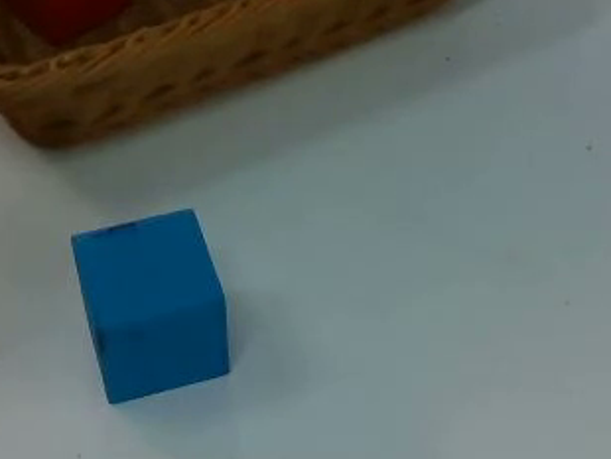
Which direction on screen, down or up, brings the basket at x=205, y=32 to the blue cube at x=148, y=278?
Down
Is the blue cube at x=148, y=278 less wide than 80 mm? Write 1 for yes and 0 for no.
1
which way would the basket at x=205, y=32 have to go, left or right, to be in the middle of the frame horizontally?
Right
